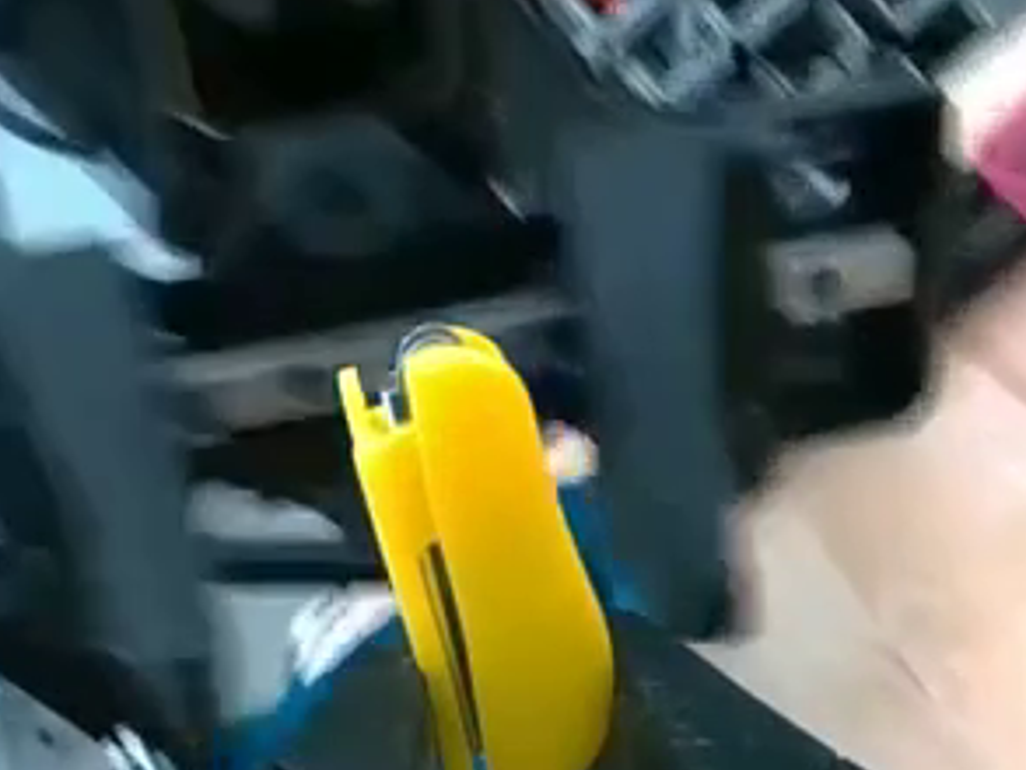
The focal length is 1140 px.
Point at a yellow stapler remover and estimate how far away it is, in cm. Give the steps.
Position in the image: (502, 614)
Opposite edges: (394, 589), (572, 537)
Apparent size = √((572 - 394)² + (589 - 537)²) = 185 px
Real size ≈ 1.5 cm
Depth = focal length · real size / apparent size = 1140 · 1.5 / 185 = 9.2 cm
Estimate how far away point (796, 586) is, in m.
0.467
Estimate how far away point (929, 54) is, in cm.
206.2
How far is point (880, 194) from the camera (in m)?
0.177
